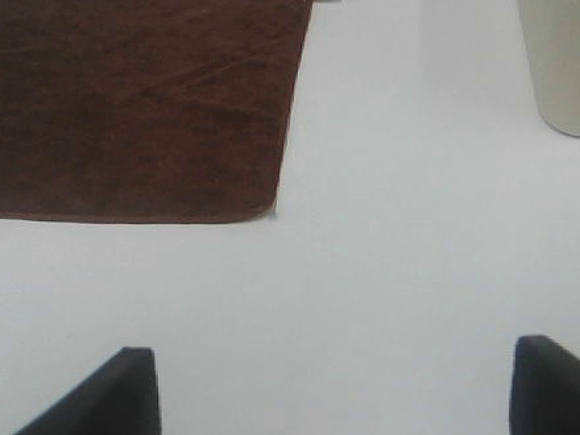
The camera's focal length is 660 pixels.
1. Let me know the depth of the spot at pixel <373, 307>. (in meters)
Roughly 0.398m.
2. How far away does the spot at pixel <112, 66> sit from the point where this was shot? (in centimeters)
Roughly 56.4cm.
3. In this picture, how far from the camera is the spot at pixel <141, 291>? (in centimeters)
Roughly 42.2cm.
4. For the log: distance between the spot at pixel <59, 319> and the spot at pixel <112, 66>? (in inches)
Roughly 9.5in.
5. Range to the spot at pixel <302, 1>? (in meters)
Roughly 0.608m.
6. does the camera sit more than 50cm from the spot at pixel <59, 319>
Nope.
